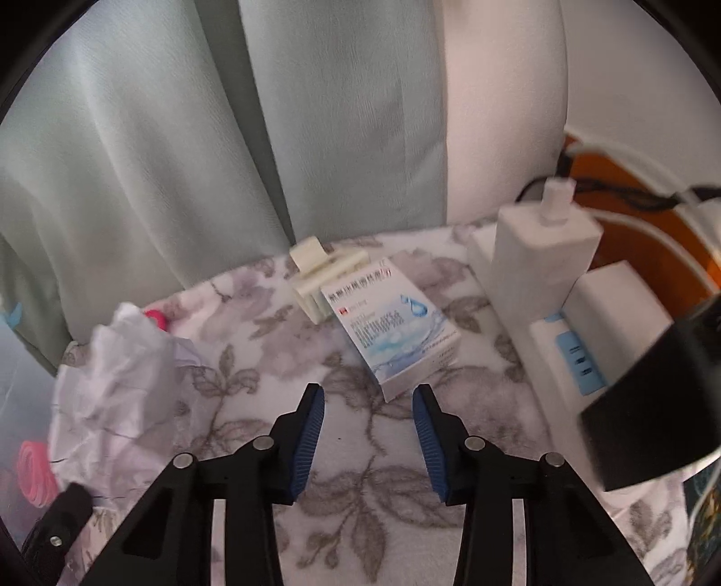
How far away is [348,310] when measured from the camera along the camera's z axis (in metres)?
0.155

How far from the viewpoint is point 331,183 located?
17.3 centimetres

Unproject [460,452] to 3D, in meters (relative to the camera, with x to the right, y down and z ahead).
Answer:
(0.028, 0.039, 0.069)

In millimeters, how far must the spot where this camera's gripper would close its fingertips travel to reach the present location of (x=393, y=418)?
22

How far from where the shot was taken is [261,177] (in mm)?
158

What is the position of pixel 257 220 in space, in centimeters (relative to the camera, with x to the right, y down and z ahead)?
(-7.4, -6.8, 17.8)

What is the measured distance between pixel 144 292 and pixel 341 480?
0.822 feet

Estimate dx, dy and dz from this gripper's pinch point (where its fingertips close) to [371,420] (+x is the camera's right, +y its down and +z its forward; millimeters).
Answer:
(3, 17, 7)

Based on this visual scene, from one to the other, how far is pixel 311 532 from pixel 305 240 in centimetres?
19.2

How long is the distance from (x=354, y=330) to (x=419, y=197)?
131 mm

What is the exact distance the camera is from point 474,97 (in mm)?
144

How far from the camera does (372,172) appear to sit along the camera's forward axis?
0.177 metres

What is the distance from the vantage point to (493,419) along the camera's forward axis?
0.400ft

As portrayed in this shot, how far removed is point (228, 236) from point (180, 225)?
39 millimetres

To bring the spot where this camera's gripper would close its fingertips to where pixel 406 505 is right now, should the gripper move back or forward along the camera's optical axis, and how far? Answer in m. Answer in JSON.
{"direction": "back", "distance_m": 0.025}

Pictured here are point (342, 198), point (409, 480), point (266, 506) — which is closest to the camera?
point (266, 506)

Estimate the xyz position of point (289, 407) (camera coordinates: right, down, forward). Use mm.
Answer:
(-42, 52, 149)

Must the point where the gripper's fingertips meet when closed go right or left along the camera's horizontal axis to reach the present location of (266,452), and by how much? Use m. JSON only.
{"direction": "left", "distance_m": 0.028}

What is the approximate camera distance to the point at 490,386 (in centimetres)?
13.3

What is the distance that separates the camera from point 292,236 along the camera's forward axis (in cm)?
20.0

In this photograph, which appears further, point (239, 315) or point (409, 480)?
point (239, 315)

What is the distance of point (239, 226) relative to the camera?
176 millimetres

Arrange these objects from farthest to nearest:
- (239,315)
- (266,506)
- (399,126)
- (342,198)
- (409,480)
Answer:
(239,315)
(342,198)
(399,126)
(409,480)
(266,506)

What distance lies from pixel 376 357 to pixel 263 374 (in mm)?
81

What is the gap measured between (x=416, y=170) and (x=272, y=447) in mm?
201

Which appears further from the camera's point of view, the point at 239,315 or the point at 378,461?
the point at 239,315
